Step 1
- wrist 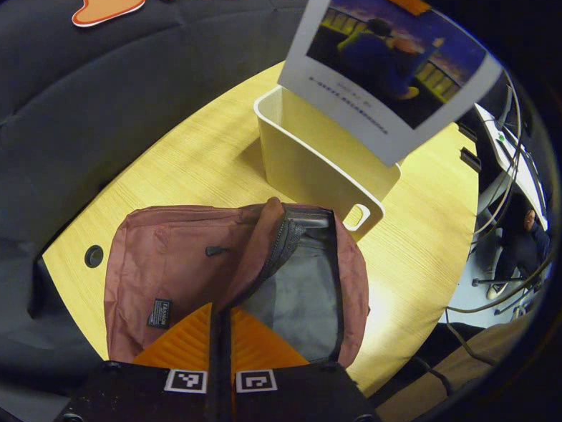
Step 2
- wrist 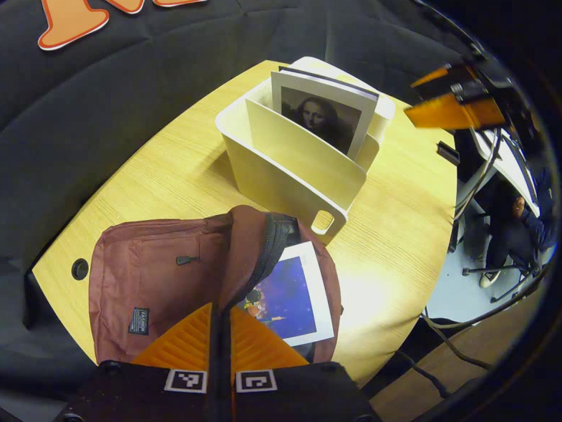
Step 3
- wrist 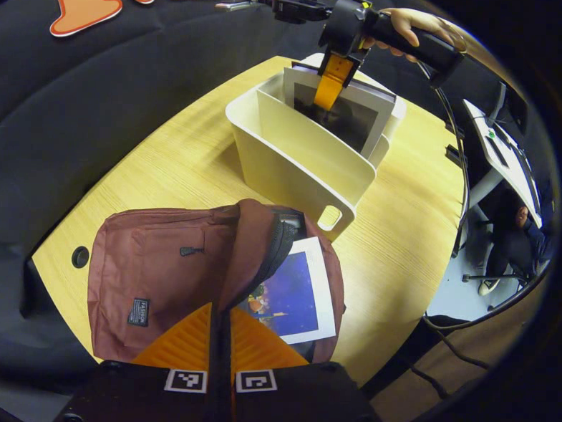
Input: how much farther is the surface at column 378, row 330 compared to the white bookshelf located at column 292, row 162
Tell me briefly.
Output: 5.6 centimetres farther.
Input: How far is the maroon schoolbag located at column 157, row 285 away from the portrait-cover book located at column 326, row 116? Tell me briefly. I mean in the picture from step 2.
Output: Just about 39.2 centimetres.
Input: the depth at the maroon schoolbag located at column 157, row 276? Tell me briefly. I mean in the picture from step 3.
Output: Its depth is about 28.3 centimetres.
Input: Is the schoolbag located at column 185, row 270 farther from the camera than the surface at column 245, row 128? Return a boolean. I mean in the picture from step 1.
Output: false
